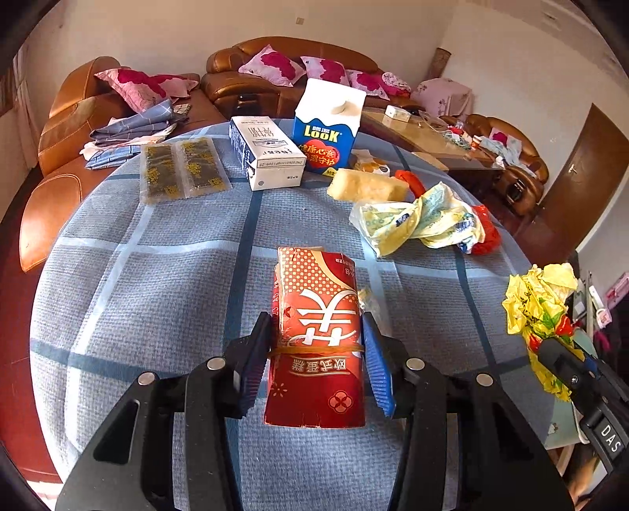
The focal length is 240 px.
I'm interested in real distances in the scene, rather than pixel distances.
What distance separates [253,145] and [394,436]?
27.3cm

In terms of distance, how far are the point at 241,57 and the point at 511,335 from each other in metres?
2.437

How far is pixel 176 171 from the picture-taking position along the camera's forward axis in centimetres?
22.6

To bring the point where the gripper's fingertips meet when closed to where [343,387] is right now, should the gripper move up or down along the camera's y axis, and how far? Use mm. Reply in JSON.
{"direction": "down", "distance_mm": 21}

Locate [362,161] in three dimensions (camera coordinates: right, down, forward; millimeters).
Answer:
(60, -123, 287)

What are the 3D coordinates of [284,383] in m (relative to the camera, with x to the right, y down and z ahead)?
(-0.013, 0.053, 0.094)

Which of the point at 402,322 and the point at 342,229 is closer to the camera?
the point at 402,322

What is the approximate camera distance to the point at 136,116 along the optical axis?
66.5cm

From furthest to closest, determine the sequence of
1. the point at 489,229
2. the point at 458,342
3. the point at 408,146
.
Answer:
the point at 408,146
the point at 489,229
the point at 458,342

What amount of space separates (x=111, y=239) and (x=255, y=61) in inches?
83.25

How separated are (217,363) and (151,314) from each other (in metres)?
0.085

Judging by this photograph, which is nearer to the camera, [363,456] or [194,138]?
[363,456]

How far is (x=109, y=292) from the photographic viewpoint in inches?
5.01

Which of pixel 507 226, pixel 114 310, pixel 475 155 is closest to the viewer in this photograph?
pixel 114 310

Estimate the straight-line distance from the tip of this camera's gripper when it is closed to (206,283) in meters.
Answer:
0.080

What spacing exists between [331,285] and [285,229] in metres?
0.106

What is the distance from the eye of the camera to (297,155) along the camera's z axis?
0.230 metres

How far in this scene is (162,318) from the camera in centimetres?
12.7

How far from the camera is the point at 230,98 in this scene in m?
1.309

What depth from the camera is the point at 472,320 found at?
0.184m

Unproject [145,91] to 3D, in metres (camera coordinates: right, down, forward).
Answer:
(-0.912, -0.897, 0.821)

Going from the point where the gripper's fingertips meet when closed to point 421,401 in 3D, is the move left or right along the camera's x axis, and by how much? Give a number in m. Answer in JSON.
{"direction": "right", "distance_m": 0.032}

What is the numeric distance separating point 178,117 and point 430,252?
104.5cm

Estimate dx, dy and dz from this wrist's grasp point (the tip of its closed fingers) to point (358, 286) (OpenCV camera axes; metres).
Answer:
(0.034, -0.013, 0.056)

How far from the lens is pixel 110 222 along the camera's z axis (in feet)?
0.543

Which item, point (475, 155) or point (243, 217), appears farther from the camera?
point (475, 155)

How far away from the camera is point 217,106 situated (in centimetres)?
130.1
